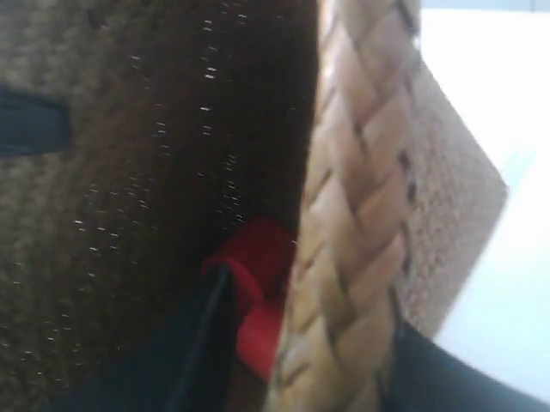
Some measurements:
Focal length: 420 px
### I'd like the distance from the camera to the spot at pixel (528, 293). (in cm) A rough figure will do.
~39 cm

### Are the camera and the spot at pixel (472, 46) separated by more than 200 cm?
no

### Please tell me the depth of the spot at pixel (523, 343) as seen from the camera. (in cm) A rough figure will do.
~37 cm

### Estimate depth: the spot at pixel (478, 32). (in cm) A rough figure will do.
~65 cm

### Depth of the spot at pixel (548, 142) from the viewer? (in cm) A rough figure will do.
~49 cm

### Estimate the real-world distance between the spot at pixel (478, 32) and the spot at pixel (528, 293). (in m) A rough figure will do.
~0.43 m

